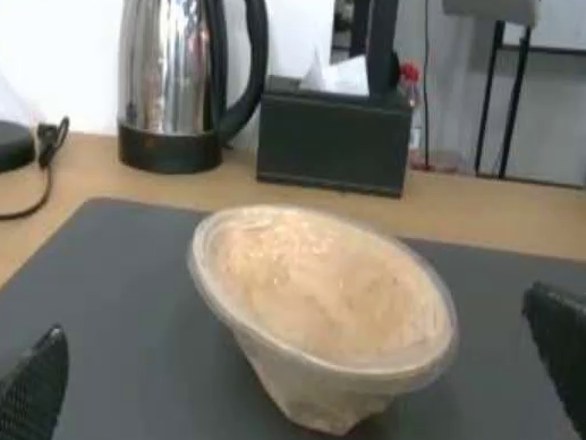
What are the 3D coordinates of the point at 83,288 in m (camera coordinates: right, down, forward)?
(-0.171, 0.042, 0.439)

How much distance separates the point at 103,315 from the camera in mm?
407

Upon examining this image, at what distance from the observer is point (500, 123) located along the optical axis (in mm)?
3015

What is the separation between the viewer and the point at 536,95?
290.5 cm

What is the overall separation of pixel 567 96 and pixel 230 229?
9.505 feet

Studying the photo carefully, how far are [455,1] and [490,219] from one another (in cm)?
149.2

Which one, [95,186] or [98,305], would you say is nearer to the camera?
[98,305]

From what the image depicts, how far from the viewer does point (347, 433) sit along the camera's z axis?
326mm

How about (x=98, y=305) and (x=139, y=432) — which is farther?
(x=98, y=305)

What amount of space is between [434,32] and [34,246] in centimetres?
275.5

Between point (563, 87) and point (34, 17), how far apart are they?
2.70m

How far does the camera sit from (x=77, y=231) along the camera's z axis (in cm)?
53.8

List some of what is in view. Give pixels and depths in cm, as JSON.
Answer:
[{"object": "bowl", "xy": [324, 318], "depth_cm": 40.5}]

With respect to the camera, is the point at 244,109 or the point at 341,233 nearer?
the point at 341,233

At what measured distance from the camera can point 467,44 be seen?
9.784 feet

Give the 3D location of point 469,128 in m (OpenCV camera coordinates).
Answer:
(0.943, -0.358, 3.087)

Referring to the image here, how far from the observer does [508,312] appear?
18.99 inches

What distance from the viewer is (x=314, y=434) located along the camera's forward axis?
12.70 inches
